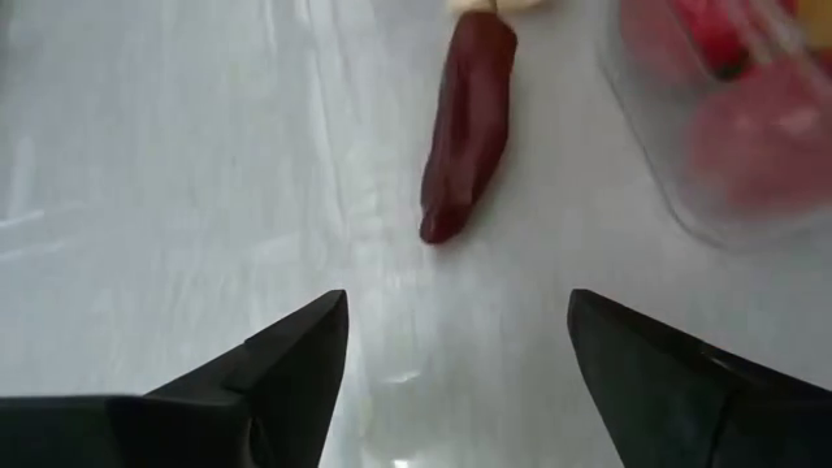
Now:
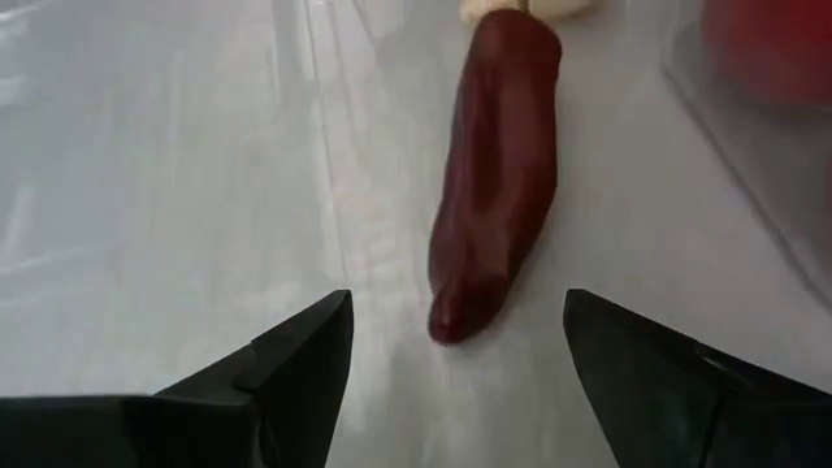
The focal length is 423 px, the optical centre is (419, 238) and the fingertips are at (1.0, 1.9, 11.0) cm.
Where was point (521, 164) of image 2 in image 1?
[483, 127]
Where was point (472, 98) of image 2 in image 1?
[452, 74]
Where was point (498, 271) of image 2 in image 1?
[465, 199]
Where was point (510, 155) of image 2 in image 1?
[475, 120]
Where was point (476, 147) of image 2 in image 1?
[453, 113]
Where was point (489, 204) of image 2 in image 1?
[461, 154]
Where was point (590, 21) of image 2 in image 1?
[545, 10]
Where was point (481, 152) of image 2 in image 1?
[456, 118]
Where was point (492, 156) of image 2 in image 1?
[463, 121]
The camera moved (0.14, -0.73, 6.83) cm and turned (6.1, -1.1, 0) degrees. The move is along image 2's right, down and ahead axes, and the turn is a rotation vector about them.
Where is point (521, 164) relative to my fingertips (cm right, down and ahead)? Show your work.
Same point in image 1: (483, 127)
Lens distortion: small
Without the rotation = (483, 127) rotated by (-6.1, 1.1, 0) degrees = (490, 174)
Parallax in x = 490 − 521 = -31 px
Pixels from centre = 490 − 419 = 71 px
Depth = (focal length × move right − pixels from centre × move ahead) / parallax = (423 × 0.14 − 71 × 6.83) / (-31) = (59.22 − 484.93) / (-31) = -425.71 / (-31) = 13.7 cm
Right of the camera = (x − centre x) × depth / focal length = (521 − 419) × 13.7 / 423 = 3.3 cm
Down from the camera = (y − centre y) × depth / focal length = (164 − 238) × 13.7 / 423 = -2.4 cm
From the fingertips = (right, down, depth) − fingertips = (3.3, -2.4, 13.7) − (1.0, 1.9, 11.0) = (2.3, -4.3, 2.7) cm
Between the fingers? no
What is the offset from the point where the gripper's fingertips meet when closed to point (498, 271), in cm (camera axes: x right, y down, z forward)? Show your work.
Same point in image 1: (465, 199)
Lens distortion: small
Without the rotation = (465, 199) rotated by (-6.1, 1.1, 0) degrees = (473, 244)
Parallax in y = 244 − 271 = -27 px
Pixels from centre = 244 − 238 = 6 px
Depth = (focal length × move down − pixels from centre × move ahead) / parallax = (423 × (-0.73) − 6 × 6.83) / (-27) = (-308.79 − 40.98) / (-27) = -349.77 / (-27) = 13.0 cm
Right of the camera = (x − centre x) × depth / focal length = (498 − 419) × 13.0 / 423 = 2.4 cm
Down from the camera = (y − centre y) × depth / focal length = (271 − 238) × 13.0 / 423 = 1.0 cm
From the fingertips = (right, down, depth) − fingertips = (2.4, 1.0, 13.0) − (1.0, 1.9, 11.0) = (1.4, -0.9, 2.0) cm
Between the fingers? no
